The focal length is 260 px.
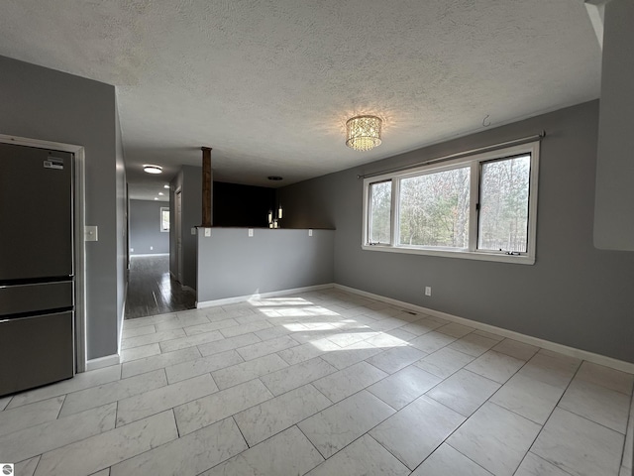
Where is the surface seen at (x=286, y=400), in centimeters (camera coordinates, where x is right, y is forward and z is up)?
(-21, 179, -113)

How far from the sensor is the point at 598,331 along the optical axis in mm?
2355

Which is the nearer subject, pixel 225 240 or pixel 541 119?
pixel 541 119

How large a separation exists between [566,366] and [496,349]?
51cm

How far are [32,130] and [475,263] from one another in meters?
4.41

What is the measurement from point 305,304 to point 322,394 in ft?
7.34

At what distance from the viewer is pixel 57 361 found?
77.1 inches

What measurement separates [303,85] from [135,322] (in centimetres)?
335

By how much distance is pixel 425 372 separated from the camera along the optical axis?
2.18m

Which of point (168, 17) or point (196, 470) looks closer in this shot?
point (196, 470)

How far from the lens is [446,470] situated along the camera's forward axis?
129 centimetres

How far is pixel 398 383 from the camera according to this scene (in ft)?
6.63

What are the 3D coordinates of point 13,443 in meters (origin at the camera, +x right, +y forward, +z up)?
(-1.64, 1.39, -1.11)

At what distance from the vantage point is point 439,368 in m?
2.24

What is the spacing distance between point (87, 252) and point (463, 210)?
4.01m

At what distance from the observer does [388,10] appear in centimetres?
144

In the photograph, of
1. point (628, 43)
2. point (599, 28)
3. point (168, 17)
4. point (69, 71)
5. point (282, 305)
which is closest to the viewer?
point (628, 43)

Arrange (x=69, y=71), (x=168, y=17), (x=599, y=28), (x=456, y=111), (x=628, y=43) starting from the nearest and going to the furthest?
(x=628, y=43) < (x=599, y=28) < (x=168, y=17) < (x=69, y=71) < (x=456, y=111)

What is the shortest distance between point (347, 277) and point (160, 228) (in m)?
9.92

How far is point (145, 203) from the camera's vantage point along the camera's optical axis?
11.1 meters

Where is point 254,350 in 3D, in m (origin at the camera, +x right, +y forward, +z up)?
(-0.61, 2.52, -1.10)

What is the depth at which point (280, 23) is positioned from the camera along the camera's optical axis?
1541mm

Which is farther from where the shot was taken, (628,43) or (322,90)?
(322,90)
